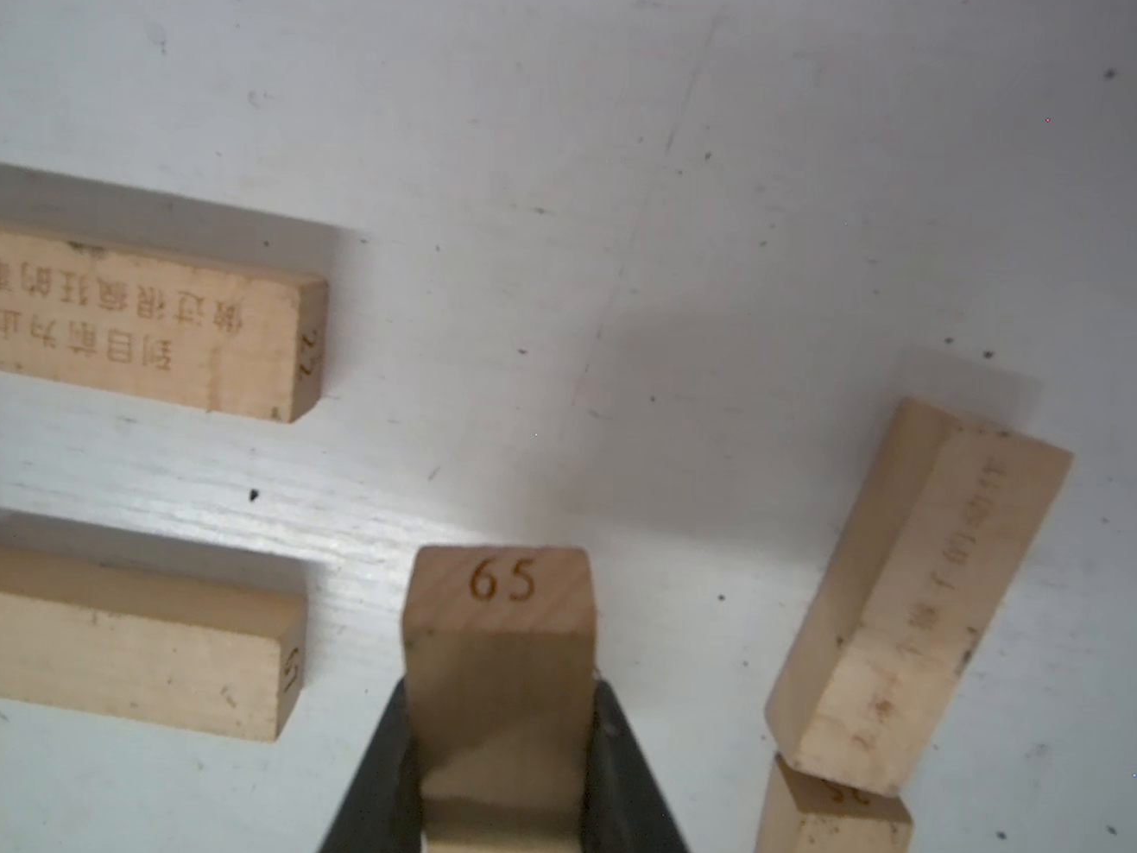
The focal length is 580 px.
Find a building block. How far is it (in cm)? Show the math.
Location: (104, 316)
Edges: (86, 386), (110, 246)
Span in the image = sqrt((110 - 86)**2 + (386 - 246)**2) = 142 px
Actual span ~ 2.4 cm
Distance from the camera = focal length * actual span / span in the image = 580 * 2.4 / 142 = 9.8 cm
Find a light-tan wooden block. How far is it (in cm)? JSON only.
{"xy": [498, 612], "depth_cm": 7.3}
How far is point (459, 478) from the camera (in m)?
0.121
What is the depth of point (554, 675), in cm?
7.4
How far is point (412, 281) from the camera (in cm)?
11.1
